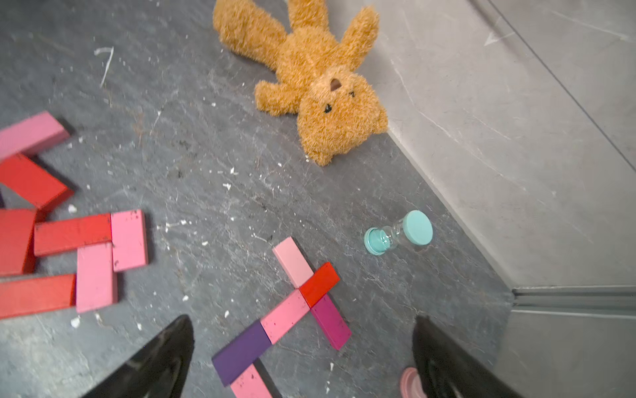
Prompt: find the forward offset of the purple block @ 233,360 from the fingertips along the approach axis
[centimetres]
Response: 8.3 cm

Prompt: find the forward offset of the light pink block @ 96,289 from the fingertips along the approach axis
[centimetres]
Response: 10.0 cm

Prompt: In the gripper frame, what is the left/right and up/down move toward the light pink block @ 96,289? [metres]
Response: 0.214 m left, 0.089 m down

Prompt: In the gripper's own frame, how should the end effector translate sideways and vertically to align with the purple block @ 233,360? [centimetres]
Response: 8.2 cm left, 16.8 cm down

